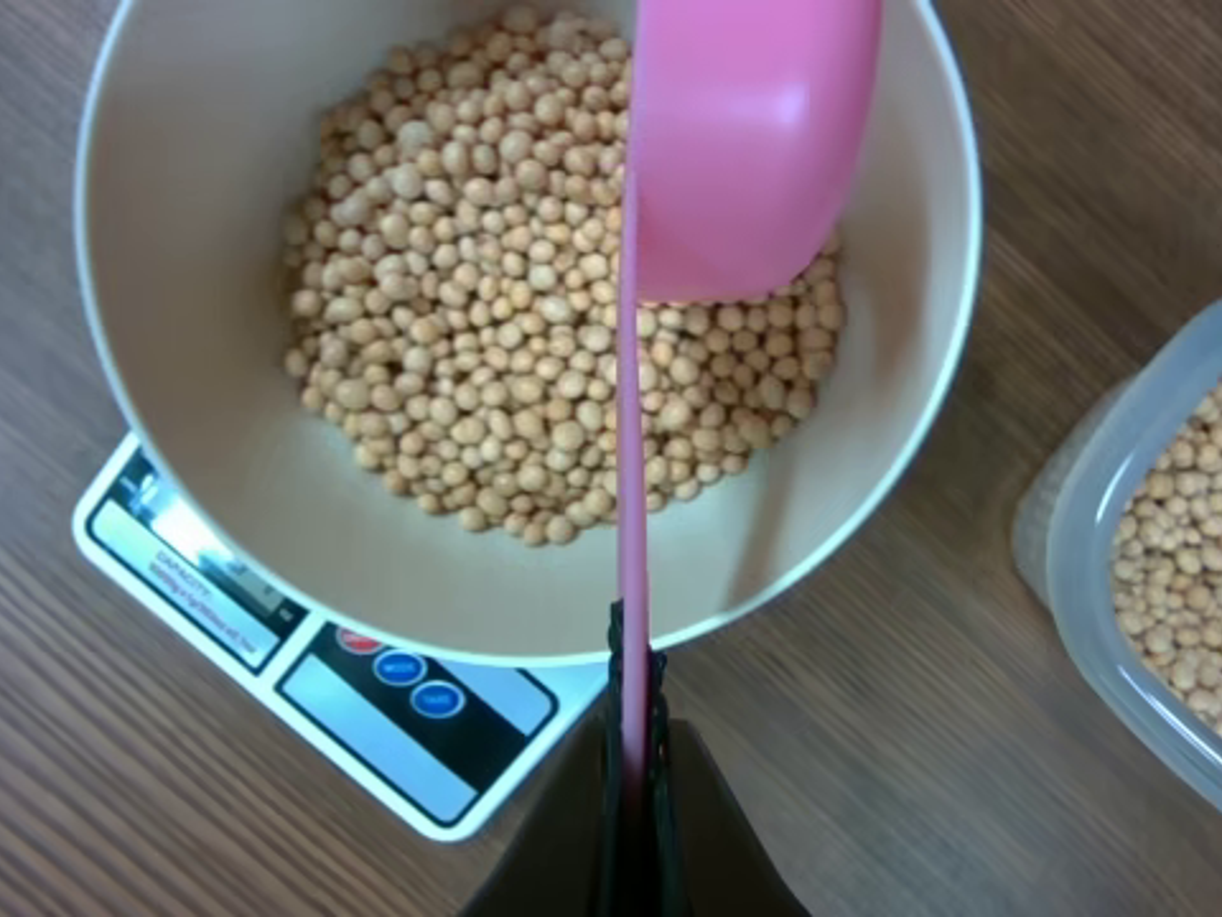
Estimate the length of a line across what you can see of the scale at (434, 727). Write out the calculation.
True span: about 15.1 cm
Edges: (73, 536), (539, 761)
Span in the image = sqrt((539 - 73)^2 + (761 - 536)^2) = 517 px
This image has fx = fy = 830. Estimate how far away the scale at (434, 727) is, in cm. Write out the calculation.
Depth = focal length * true span / span in the image = 830 * 15.1 / 517 = 24.2 cm
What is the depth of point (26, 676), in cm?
25.5
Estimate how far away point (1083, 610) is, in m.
0.187
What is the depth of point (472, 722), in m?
0.238
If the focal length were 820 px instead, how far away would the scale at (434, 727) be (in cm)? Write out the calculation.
Depth = focal length * true span / span in the image = 820 * 15.1 / 517 = 23.9 cm
